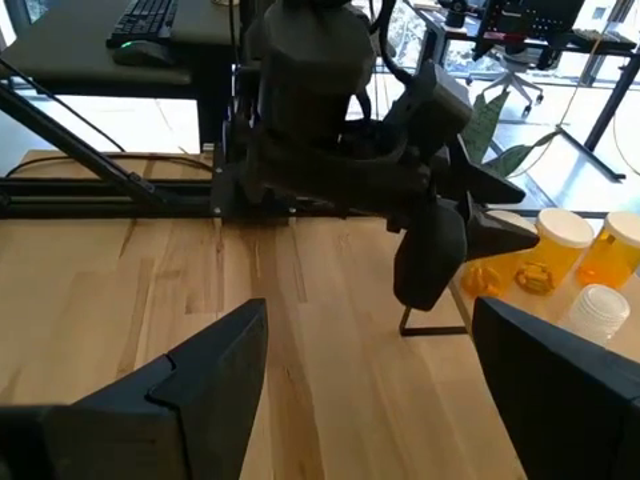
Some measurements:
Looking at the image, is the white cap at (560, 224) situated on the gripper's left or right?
Going by the photo, right.
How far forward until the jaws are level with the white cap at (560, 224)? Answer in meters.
Roughly 0.236 m.
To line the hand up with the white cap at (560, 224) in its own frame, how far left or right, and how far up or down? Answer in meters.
Move the gripper 0.172 m to the right and 0.055 m down.
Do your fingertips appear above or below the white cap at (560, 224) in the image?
The fingertips appear below the white cap at (560, 224) in the image.
